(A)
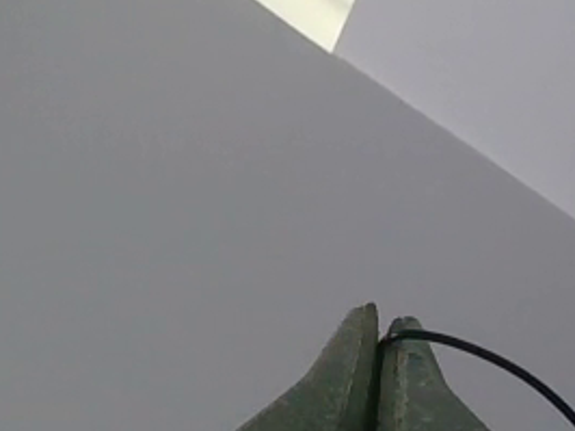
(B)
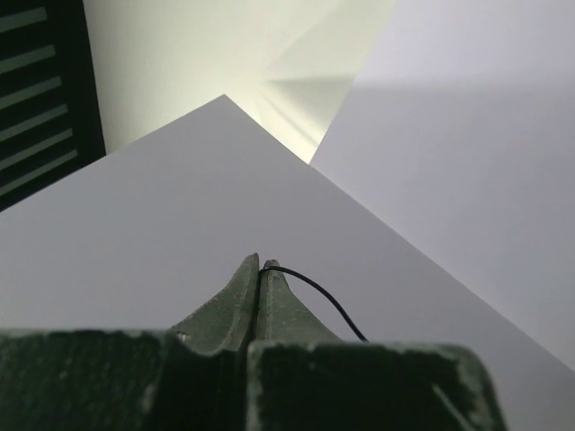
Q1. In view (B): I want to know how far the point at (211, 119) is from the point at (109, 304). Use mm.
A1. 560

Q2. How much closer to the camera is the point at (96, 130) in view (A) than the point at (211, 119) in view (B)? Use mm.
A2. 137

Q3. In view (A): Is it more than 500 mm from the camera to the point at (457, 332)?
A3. yep

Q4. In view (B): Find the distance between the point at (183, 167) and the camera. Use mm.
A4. 924

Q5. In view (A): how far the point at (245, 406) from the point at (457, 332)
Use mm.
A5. 243

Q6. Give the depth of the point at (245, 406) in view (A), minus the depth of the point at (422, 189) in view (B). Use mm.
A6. -145

